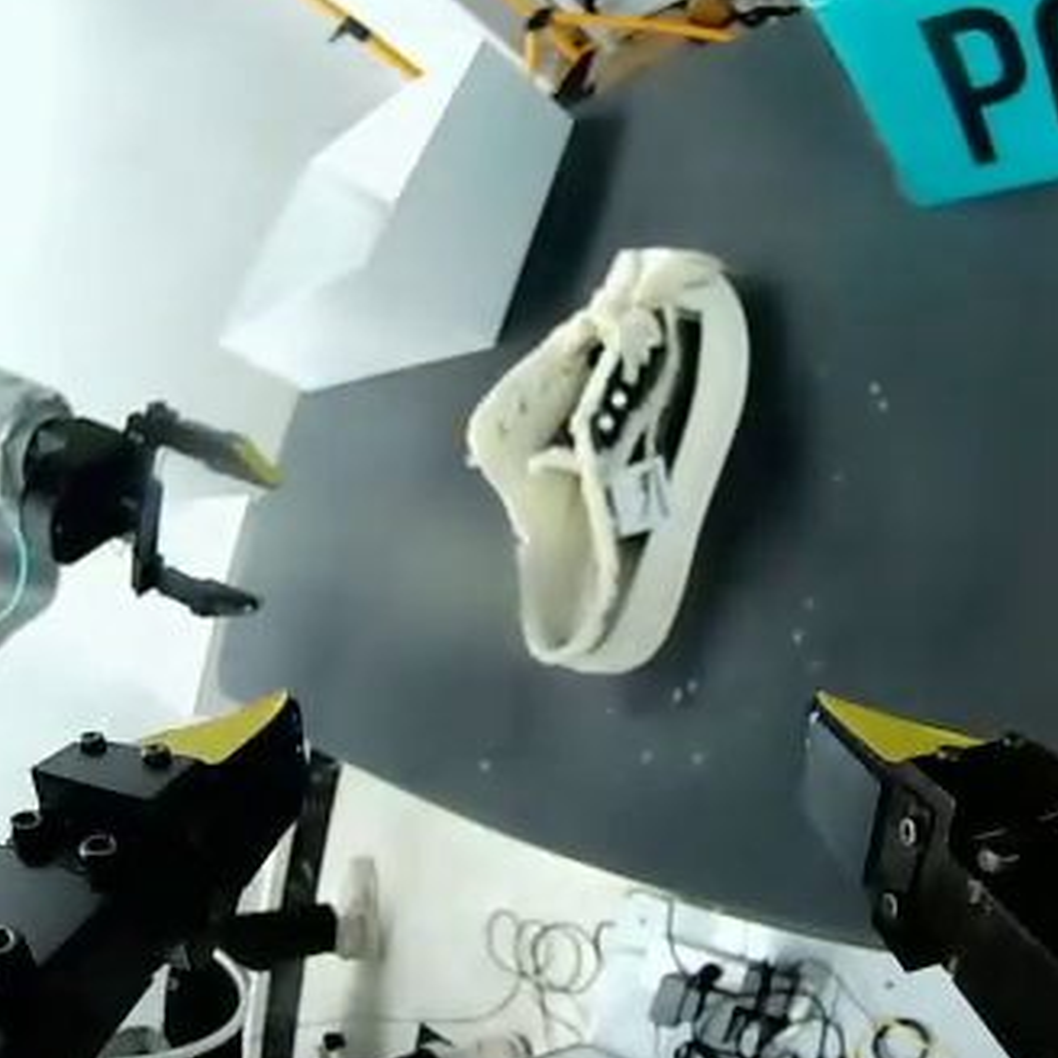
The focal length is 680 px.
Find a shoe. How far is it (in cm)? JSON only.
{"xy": [620, 462], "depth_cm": 33.6}
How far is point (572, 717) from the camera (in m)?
0.381
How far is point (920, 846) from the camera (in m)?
0.065
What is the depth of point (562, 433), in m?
0.392
